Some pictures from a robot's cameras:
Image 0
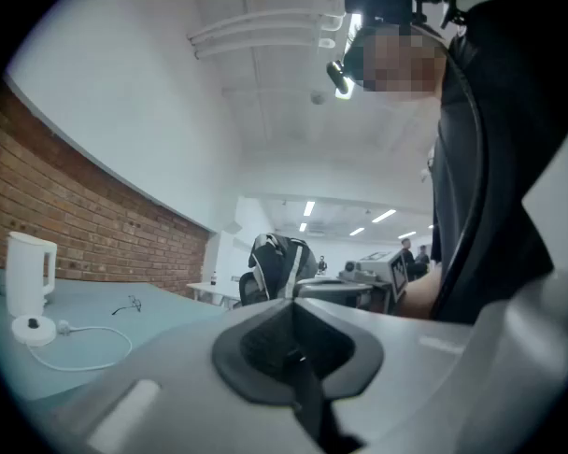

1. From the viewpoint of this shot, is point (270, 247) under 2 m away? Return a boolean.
true
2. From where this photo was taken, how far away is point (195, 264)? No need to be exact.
1.6 m
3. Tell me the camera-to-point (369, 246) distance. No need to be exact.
5.0 m
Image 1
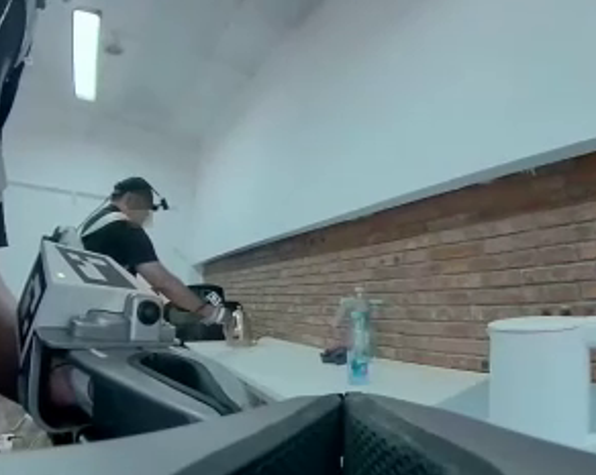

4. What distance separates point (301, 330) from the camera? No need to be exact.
1.9 m
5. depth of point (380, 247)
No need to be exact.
1.4 m
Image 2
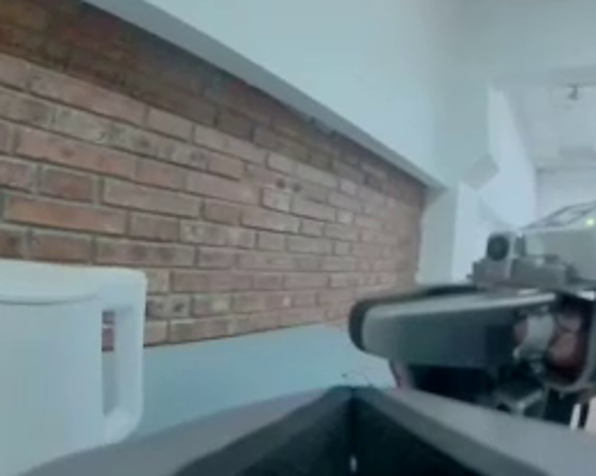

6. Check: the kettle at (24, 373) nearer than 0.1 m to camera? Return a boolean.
false
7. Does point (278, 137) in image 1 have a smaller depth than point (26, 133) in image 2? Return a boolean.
false
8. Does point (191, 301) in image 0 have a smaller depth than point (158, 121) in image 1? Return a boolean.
true
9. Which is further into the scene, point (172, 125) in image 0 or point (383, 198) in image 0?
point (383, 198) in image 0
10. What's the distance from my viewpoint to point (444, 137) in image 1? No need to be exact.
1.0 m
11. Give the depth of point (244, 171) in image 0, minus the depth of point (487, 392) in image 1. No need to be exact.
1.5 m
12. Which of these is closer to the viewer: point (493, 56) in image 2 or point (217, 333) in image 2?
point (217, 333) in image 2
